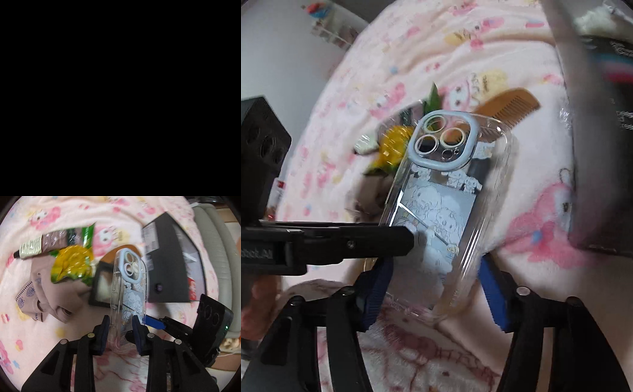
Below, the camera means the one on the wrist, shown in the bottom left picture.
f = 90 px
<question>distance from camera to the pink mask at (45, 292), in mm?</question>
<answer>113</answer>
<question>Is point (192, 322) out past 720 millimetres from the camera?</question>
<answer>No</answer>
<question>Is point (76, 236) nearer to the camera than point (51, 339), or the other way round?</question>
<answer>point (51, 339)</answer>
<question>what is distance of point (196, 260) to the camera
Report lengths in mm.</question>
<answer>315</answer>
